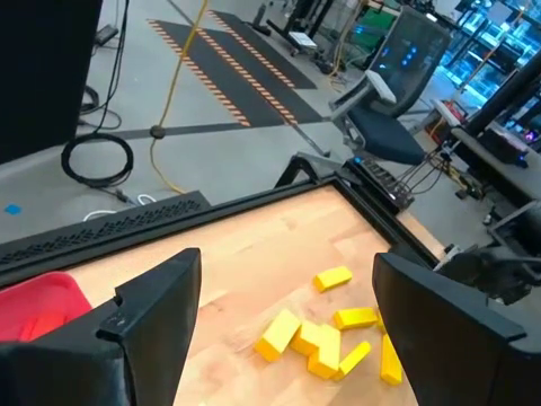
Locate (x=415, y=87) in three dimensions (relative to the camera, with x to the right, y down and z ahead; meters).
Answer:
(0.873, -0.699, 2.244)

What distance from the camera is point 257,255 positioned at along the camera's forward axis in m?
0.58

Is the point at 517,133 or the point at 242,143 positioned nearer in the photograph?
the point at 517,133

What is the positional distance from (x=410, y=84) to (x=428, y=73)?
0.12 metres

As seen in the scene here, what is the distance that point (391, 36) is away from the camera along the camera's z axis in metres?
2.05

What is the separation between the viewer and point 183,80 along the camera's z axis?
8.522 ft

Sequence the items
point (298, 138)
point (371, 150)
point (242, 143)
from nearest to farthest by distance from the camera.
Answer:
1. point (371, 150)
2. point (242, 143)
3. point (298, 138)

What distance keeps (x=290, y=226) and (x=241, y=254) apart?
0.456 feet

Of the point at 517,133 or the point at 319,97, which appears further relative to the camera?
the point at 319,97

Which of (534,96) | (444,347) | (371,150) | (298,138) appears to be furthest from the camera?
(298,138)

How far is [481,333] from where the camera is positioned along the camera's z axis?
0.07m

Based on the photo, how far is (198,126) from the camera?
226.7cm

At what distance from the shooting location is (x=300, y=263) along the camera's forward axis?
614 millimetres

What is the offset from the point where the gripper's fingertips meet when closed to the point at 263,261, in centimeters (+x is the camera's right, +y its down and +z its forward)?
(-1.8, 7.1, 46.6)

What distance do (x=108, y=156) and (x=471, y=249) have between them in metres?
1.66

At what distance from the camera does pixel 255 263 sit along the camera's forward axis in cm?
56.3

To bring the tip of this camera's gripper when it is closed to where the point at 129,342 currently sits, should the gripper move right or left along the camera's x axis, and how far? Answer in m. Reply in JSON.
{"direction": "left", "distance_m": 0.028}

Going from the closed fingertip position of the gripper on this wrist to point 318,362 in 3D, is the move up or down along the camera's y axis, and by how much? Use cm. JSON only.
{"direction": "down", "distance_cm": 18.3}

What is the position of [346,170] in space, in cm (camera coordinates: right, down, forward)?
(18.1, -7.7, 88.5)

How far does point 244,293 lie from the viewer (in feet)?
1.69

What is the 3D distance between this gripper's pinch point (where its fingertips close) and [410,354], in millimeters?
39

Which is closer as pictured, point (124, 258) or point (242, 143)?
point (124, 258)

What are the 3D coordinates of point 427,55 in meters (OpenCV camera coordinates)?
(0.910, -0.854, 2.153)

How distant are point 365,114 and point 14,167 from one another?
72.38 inches

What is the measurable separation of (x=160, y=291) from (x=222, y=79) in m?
3.01

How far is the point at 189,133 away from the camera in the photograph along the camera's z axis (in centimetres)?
216.9
